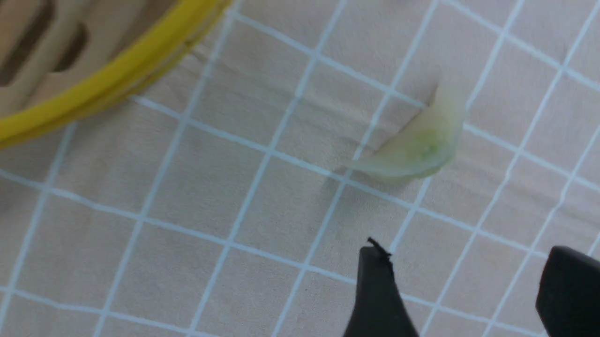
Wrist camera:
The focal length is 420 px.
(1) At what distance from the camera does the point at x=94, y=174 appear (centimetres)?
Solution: About 18.2 cm.
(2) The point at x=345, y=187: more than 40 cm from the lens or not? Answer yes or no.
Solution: No.
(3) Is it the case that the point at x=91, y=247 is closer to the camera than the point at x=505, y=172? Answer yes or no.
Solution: Yes.
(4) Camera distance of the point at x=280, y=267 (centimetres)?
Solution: About 21.0 cm.
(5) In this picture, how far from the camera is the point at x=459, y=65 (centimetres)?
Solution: About 20.8 cm.
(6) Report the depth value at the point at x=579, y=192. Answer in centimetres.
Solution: About 23.9 cm.
